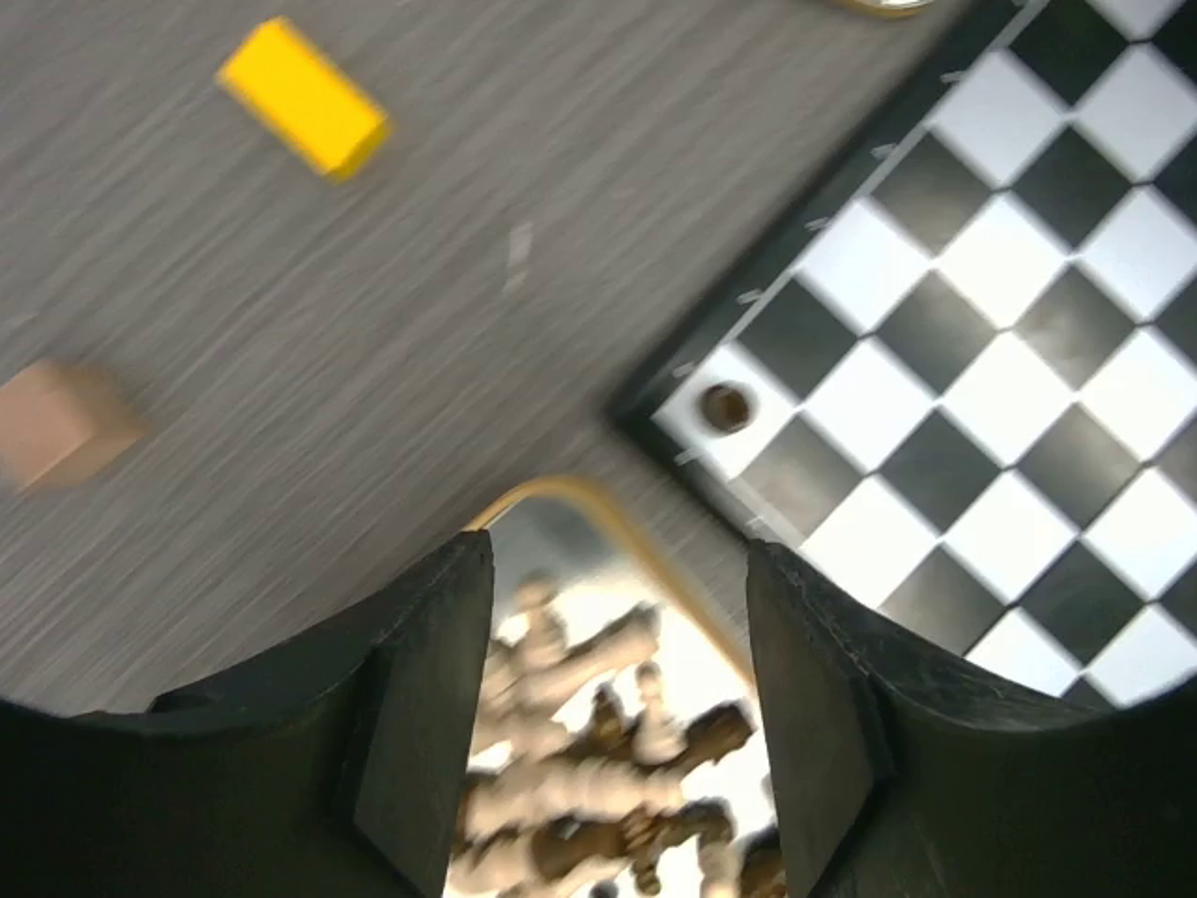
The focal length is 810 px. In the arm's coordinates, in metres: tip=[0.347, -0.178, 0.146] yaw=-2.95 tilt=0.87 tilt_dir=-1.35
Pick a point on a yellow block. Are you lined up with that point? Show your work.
Yellow block: pixel (281, 75)
Where the gripper would land if it went straight down: (633, 504)
Offset right in the picture: about -0.116 m
Offset up in the picture: about 0.143 m
Picture right, in the arm's axes = (cos(yaw), sin(yaw)) = (cos(-2.95), sin(-2.95)) = (-0.982, -0.190)
Picture up, in the arm's axes = (-sin(yaw), cos(yaw)) = (0.190, -0.982)
Move = offset right * picture right + offset up * picture up = -0.116 * (-0.982, -0.190) + 0.143 * (0.190, -0.982) = (0.141, -0.118) m
New position = tip + move = (0.347, -0.178) + (0.141, -0.118) = (0.488, -0.296) m
Length of the move = sqrt(0.141^2 + (-0.118)^2) = 0.184 m
Lined up (within 0.02 m)? 0.184 >= 0.02, so no
